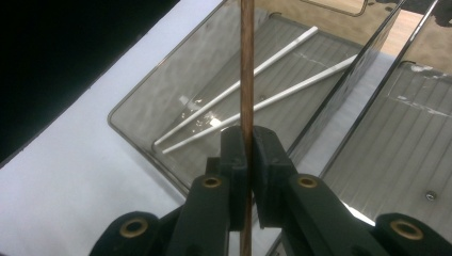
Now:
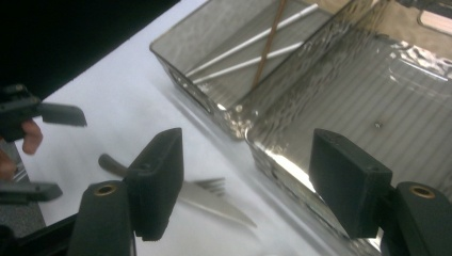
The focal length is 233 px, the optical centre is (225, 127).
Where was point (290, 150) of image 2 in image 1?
hidden
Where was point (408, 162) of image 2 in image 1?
out of view
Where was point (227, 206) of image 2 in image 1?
out of view
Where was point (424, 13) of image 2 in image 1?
out of view
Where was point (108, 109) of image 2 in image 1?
[70, 190]
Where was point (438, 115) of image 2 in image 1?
out of view
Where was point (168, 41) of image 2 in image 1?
[134, 103]
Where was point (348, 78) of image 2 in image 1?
[373, 125]
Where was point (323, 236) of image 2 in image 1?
out of view
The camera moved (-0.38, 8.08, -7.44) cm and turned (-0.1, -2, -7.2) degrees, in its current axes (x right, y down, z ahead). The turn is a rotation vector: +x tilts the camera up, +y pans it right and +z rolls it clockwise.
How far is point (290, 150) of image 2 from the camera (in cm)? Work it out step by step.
Match in image 1: hidden, so can't triangulate
Depth ~ 27.0 cm
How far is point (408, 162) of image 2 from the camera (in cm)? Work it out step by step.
Match in image 1: out of view, so can't triangulate
Depth ~ 23.9 cm
